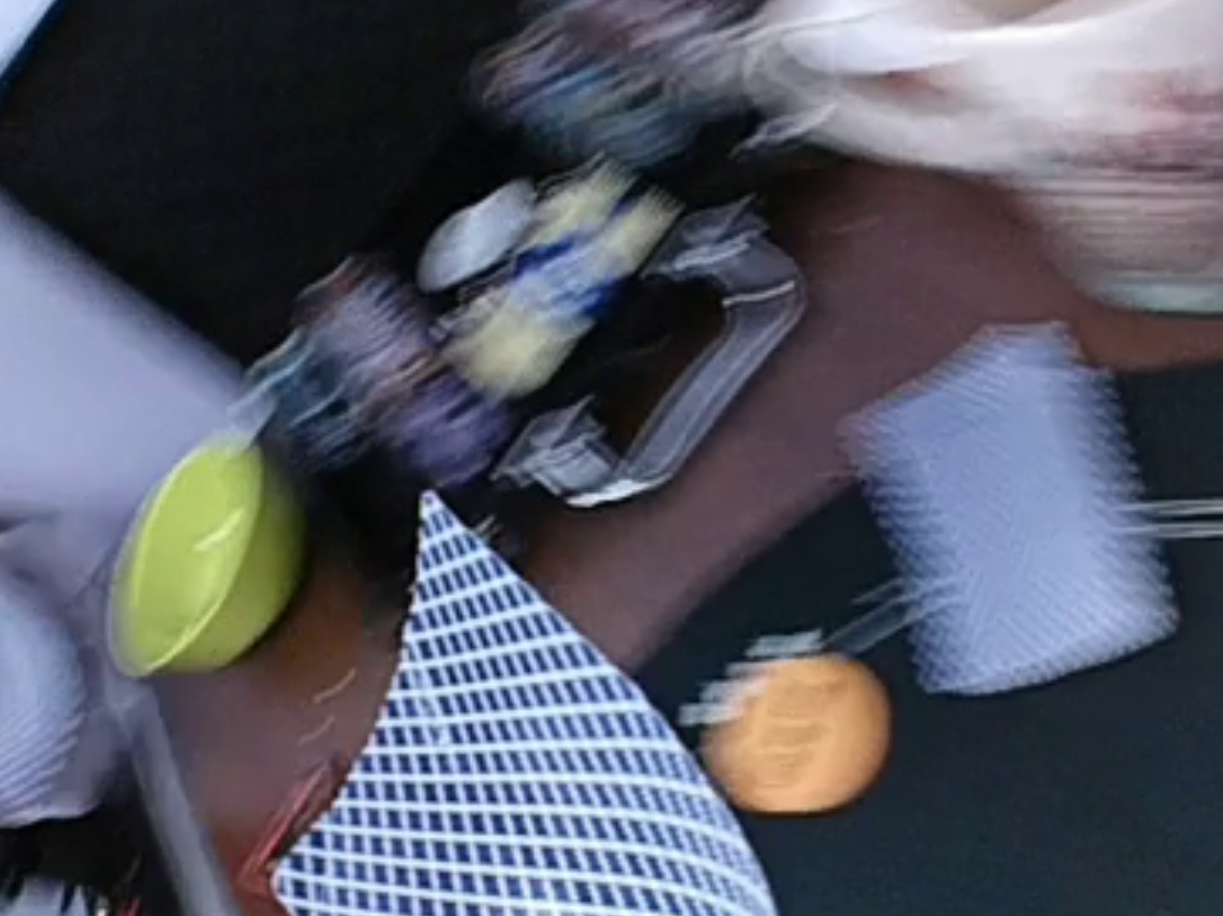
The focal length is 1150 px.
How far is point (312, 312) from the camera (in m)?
0.547
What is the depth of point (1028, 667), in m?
0.309
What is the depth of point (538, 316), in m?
0.460
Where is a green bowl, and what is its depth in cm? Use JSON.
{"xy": [194, 556], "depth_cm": 54.2}
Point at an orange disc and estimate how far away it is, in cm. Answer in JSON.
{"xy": [802, 741], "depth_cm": 33.9}
